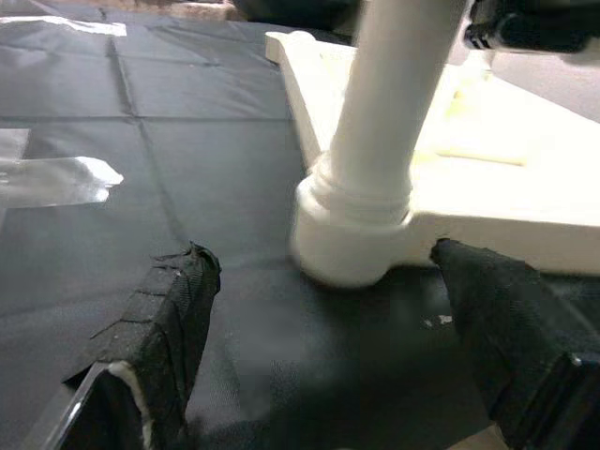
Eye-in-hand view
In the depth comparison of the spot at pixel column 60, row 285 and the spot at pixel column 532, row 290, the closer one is the spot at pixel column 532, row 290.
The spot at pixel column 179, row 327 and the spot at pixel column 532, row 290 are 2.7in apart.
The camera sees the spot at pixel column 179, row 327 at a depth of 2.9in.
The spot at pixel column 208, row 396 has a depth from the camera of 5.2in.
